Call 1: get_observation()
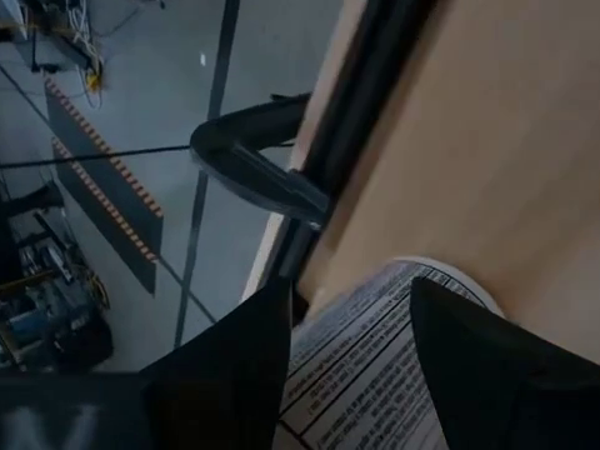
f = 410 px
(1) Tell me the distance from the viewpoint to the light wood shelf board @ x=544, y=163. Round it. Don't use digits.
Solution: Four inches.
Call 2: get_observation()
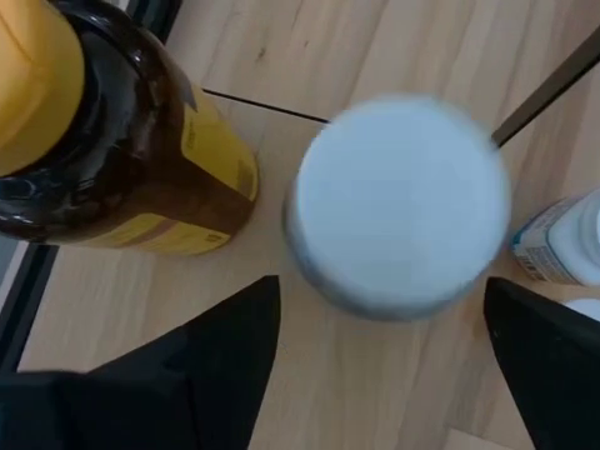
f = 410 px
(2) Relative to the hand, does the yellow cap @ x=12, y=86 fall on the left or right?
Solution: Left.
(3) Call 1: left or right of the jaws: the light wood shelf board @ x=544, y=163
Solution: Right.
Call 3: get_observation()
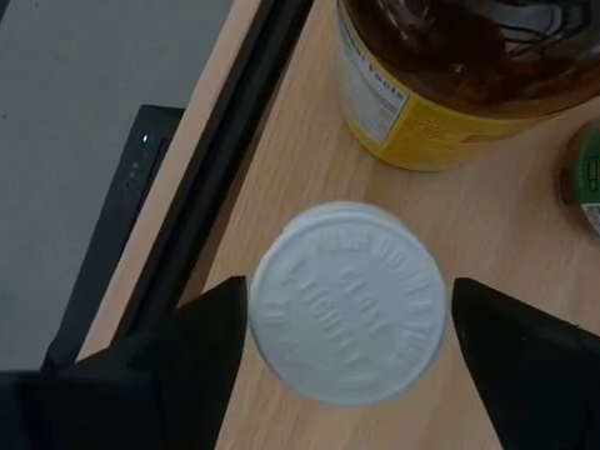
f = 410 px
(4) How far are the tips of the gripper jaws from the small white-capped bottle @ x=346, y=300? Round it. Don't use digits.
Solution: One inch.
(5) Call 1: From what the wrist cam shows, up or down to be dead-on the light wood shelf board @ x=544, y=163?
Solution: Up.
